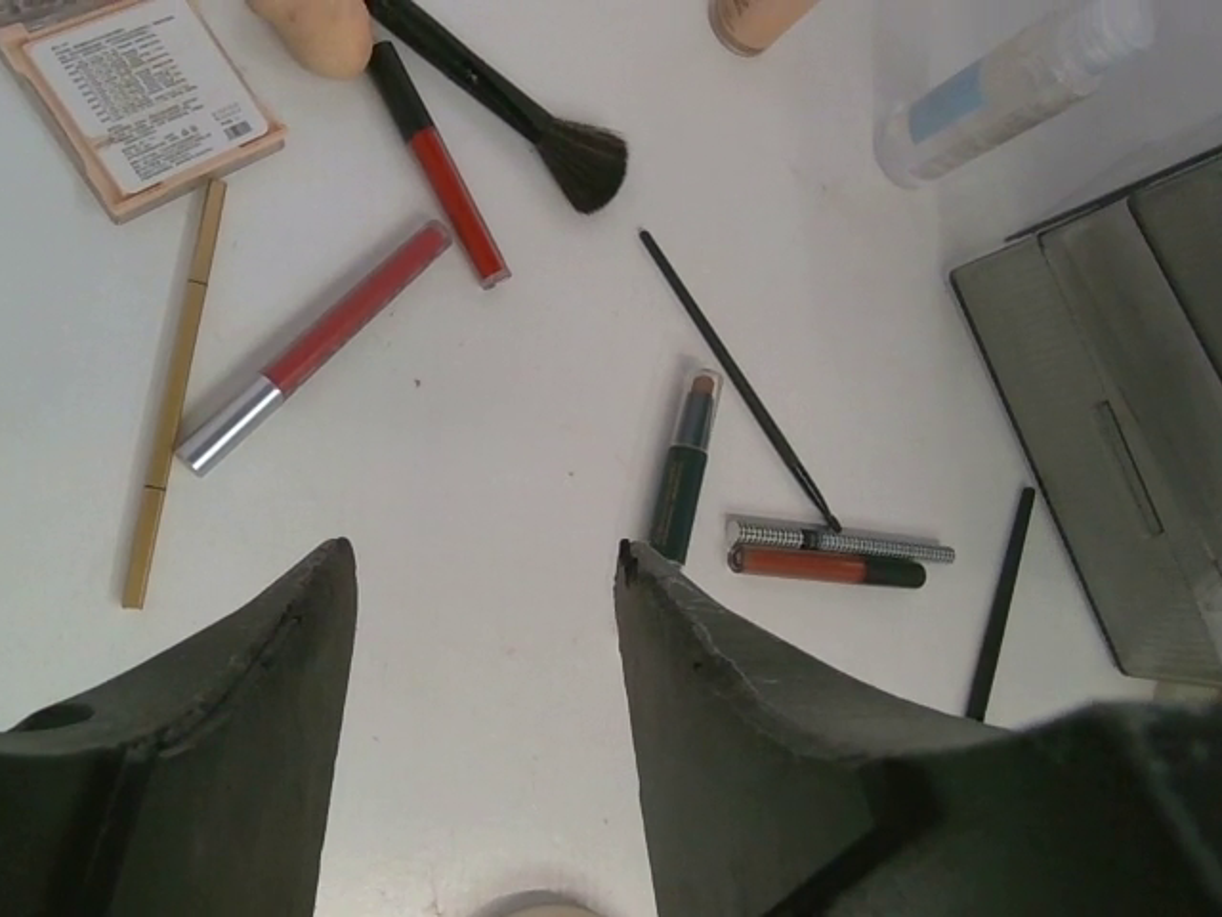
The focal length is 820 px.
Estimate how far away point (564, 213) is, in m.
0.352
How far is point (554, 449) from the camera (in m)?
0.334
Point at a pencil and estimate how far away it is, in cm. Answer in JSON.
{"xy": [165, 434], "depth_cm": 27.7}
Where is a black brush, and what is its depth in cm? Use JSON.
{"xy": [581, 151], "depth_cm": 34.2}
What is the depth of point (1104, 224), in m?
0.403
